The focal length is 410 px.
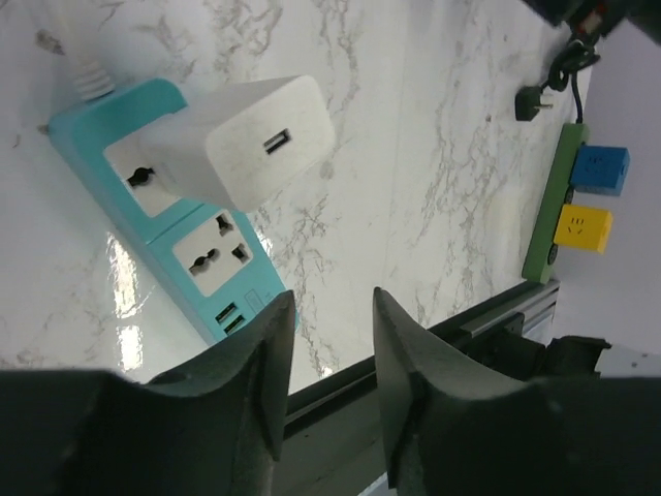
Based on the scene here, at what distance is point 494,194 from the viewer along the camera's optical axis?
491 mm

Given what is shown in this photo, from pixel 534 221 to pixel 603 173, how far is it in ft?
0.37

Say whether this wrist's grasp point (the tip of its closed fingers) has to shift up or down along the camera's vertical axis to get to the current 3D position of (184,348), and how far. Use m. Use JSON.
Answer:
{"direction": "down", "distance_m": 0.039}

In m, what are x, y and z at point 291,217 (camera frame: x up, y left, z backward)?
(0.021, 0.030, -0.270)

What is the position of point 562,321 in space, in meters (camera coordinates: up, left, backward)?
(-0.147, -0.459, -0.816)

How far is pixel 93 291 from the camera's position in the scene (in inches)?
7.54

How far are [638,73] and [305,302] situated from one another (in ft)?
2.37

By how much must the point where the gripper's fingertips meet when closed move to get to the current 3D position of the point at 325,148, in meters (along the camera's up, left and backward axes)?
(0.059, 0.003, -0.013)

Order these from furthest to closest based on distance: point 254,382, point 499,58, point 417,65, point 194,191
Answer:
point 499,58, point 417,65, point 194,191, point 254,382

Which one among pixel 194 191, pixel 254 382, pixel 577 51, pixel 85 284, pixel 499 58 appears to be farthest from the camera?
pixel 577 51

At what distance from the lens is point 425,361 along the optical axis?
0.08 meters

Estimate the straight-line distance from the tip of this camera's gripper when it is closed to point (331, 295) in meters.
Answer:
0.17

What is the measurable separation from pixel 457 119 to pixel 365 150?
0.451 ft

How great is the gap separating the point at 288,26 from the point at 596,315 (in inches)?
31.24

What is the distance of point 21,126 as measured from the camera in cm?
15.9

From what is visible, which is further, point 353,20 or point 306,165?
point 353,20

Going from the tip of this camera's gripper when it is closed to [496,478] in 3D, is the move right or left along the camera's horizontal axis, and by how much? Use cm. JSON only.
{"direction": "right", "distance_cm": 2.0}

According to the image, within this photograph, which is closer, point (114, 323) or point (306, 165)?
point (306, 165)

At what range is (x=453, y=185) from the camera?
415 mm

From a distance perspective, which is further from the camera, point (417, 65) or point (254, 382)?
point (417, 65)

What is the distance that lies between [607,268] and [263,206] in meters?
0.74

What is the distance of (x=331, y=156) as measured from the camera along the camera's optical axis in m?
0.28

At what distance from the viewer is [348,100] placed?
0.932 ft

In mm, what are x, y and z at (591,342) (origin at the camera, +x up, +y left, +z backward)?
(-114, -313, -491)

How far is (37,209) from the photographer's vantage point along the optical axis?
6.64 inches

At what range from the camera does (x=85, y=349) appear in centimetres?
19.5

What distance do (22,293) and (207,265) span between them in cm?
7.7
